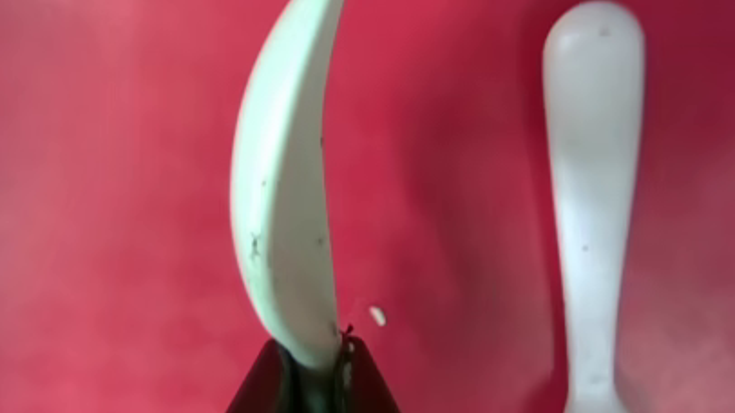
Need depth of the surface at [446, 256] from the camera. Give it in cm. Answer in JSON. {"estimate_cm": 16}
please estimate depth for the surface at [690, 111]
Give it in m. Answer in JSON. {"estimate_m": 0.15}
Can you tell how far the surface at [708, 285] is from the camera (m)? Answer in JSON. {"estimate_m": 0.17}
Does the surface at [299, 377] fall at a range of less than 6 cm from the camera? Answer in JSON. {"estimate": false}
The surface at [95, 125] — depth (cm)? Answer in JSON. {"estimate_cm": 13}
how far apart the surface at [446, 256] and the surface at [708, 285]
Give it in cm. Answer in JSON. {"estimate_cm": 7}
